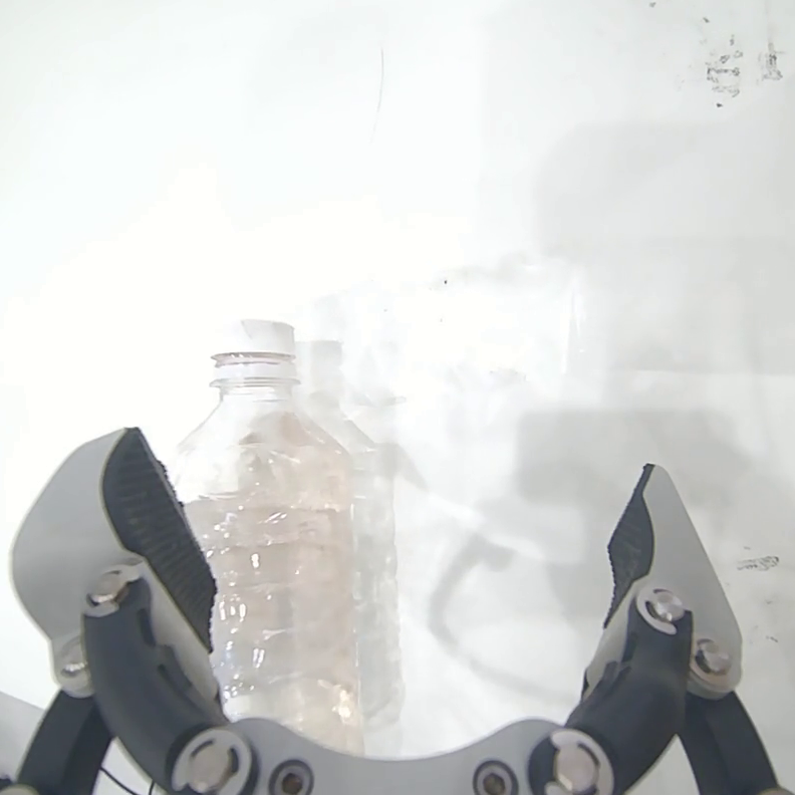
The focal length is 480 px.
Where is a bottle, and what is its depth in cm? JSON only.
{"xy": [323, 376], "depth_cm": 20.1}
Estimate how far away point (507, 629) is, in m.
0.190
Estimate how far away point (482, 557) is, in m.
0.190
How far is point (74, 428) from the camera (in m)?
0.242
